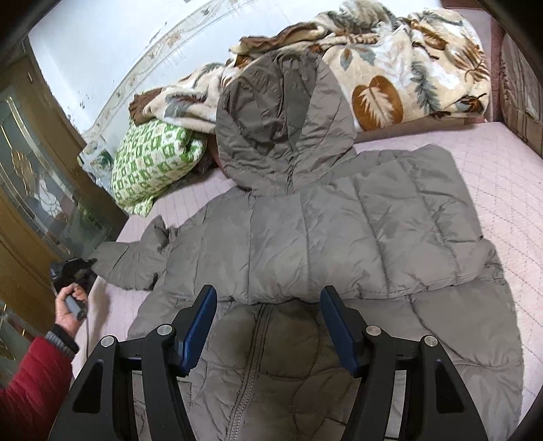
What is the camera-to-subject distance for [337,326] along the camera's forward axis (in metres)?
0.081

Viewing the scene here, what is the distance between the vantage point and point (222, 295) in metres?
0.227

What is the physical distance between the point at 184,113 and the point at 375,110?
0.448 metres

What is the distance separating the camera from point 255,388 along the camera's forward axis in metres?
0.155

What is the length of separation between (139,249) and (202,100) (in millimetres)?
402

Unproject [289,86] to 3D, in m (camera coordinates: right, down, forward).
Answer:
(0.040, -0.283, 0.327)

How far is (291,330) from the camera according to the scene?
18.6 centimetres

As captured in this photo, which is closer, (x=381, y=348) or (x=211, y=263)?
(x=381, y=348)

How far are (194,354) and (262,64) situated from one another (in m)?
0.428

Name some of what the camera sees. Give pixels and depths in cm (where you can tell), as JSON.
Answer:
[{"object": "white wall", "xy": [95, 51]}, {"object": "bed", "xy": [491, 189]}, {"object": "green-and-white checked pillow", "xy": [149, 163], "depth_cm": 51.0}, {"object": "leaf-print blanket", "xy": [407, 68]}, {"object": "wooden cabinet", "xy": [30, 210]}]

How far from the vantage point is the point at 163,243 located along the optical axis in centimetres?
38.2

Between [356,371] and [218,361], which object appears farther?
[218,361]

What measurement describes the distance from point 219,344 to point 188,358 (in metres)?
0.163

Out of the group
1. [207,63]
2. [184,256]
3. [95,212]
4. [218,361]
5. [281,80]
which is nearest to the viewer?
[218,361]

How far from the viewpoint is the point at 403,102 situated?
28.3 centimetres

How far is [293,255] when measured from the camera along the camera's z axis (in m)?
0.217

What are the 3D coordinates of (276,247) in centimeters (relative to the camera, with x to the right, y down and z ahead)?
(0.9, 1.5, 23.3)

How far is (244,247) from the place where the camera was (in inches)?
10.17
